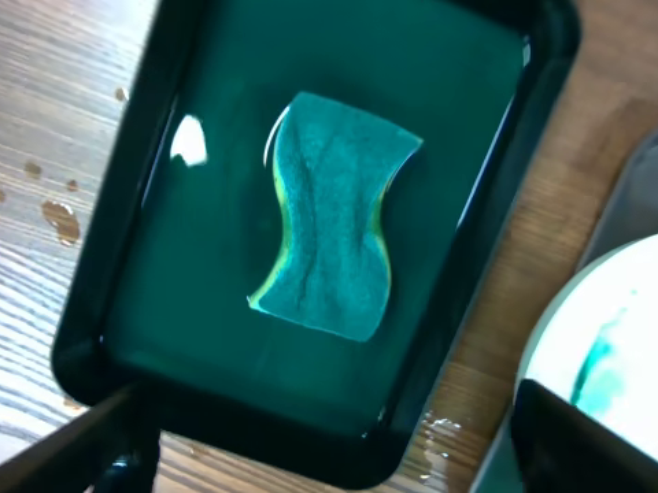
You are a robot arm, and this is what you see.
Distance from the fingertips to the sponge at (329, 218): 13 cm.
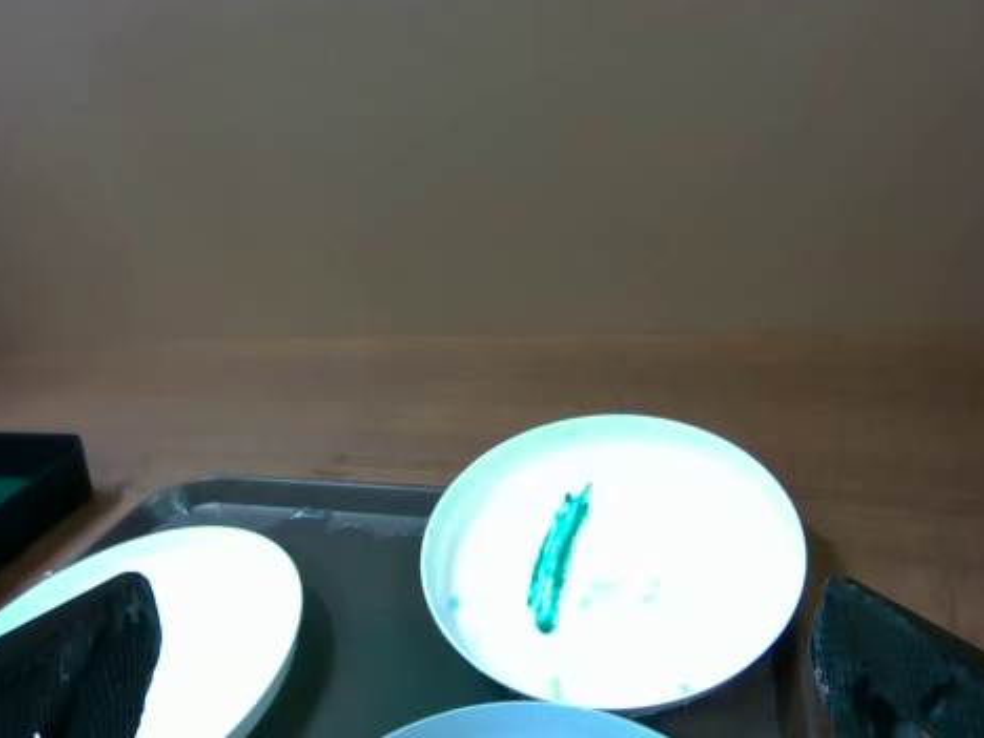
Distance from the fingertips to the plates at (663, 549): 27 cm.
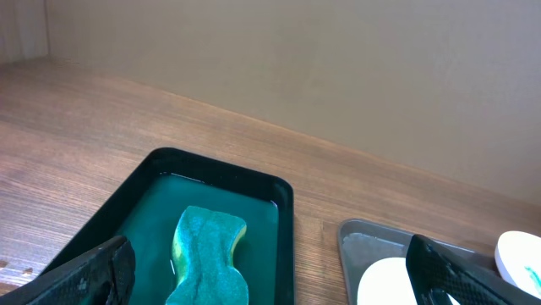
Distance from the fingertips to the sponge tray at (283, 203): 27 cm.
